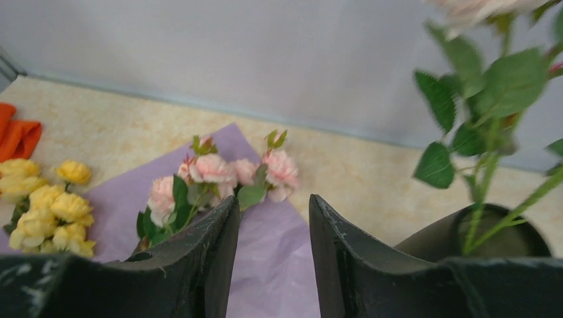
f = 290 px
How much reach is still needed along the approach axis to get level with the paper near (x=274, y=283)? 1.7 inches
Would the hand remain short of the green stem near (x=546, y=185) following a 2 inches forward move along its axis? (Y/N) N
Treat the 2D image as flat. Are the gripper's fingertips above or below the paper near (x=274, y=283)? above
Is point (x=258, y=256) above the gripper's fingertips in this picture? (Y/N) N
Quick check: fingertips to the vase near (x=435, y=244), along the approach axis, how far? 0.8 inches
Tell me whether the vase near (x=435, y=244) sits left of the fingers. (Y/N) N
